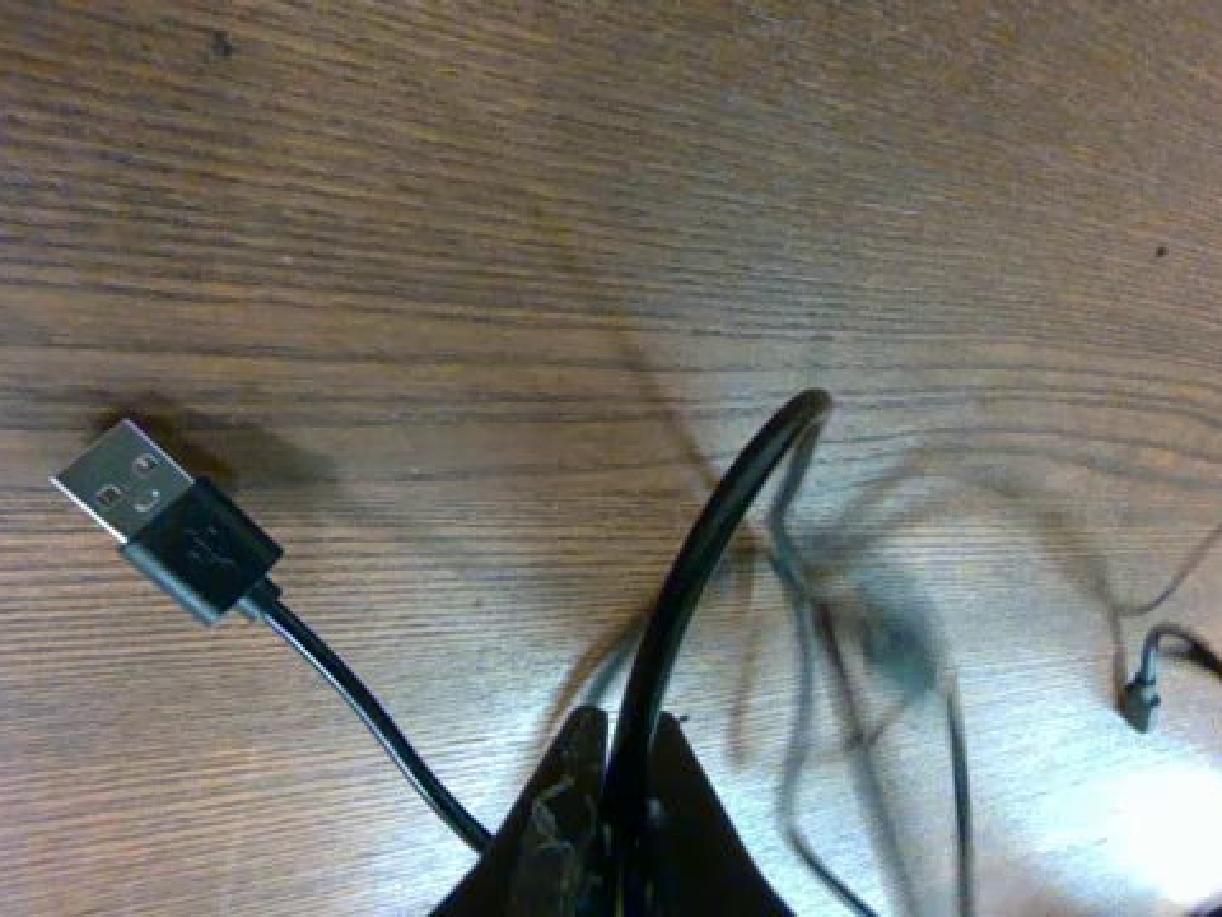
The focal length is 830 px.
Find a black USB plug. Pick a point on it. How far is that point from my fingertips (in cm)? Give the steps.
Where the fingertips would meet: at (633, 752), depth ≈ 9.5 cm
Black USB plug: at (199, 548), depth ≈ 11.9 cm
Forward = object depth - fingertip depth = 11.9 - 9.5 = 2.4 cm
Right of the fingertips ≈ -6.3 cm
Down from the fingertips ≈ -2.1 cm
Straight-line distance = √(forward² + right² + down²) = √(2.4² + (-6.3)² + (-2.1)²) = 7.1 cm
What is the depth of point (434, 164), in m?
0.119
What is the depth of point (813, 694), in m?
0.221
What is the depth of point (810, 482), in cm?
18.5
